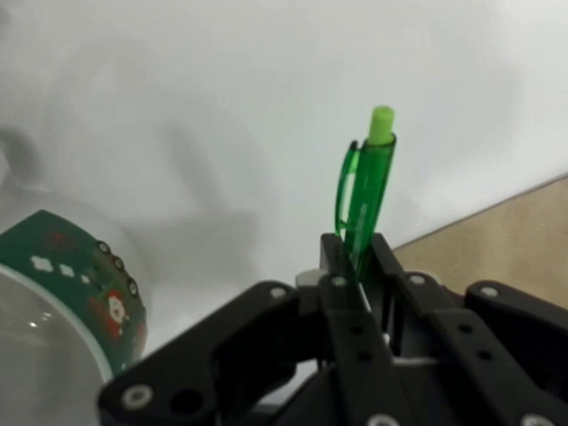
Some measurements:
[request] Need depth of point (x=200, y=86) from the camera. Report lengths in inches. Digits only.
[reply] 8.1
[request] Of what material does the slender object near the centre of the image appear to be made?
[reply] It appears to be made of translucent plastic.
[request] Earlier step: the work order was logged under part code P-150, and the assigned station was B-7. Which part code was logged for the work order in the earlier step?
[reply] P-150
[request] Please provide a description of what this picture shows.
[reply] A black robotic gripper holds a green pen above a white surface, with a white cup bearing a decorated green band at the left.
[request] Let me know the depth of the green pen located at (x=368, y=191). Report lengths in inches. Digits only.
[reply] 6.8
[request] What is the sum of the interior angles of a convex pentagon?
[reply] The interior angles of a convex pentagon sum to 540 degrees.
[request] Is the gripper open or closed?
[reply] Closed around a pen
